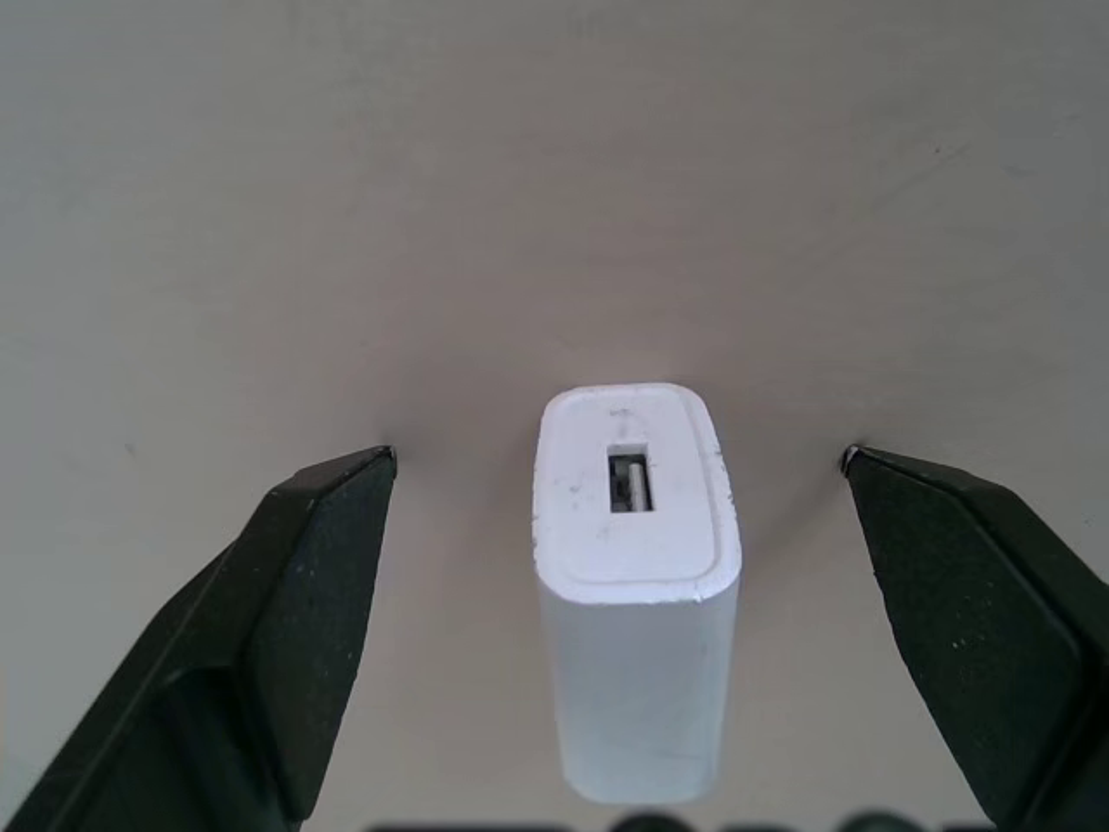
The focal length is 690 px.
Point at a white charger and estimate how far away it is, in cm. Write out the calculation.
Location: (635, 579)
Edges: (541, 594), (737, 594)
Size in the image = 737 - 541 = 196 px
Actual size ≈ 2.2 cm
Depth = focal length * actual size / size in the image = 690 * 2.2 / 196 = 7.7 cm
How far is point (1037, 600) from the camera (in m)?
0.063
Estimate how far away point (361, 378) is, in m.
0.101
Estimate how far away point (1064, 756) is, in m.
0.061
